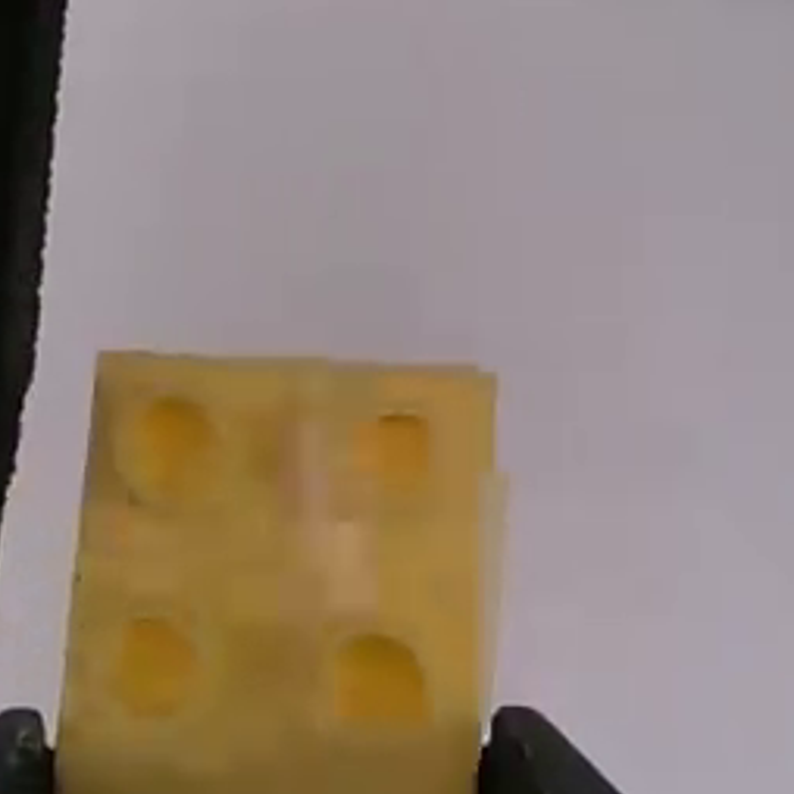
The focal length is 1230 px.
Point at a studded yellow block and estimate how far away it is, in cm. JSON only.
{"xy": [276, 573], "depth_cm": 9.3}
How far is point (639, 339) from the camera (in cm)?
33.1
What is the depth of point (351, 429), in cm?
9.5
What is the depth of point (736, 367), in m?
0.33
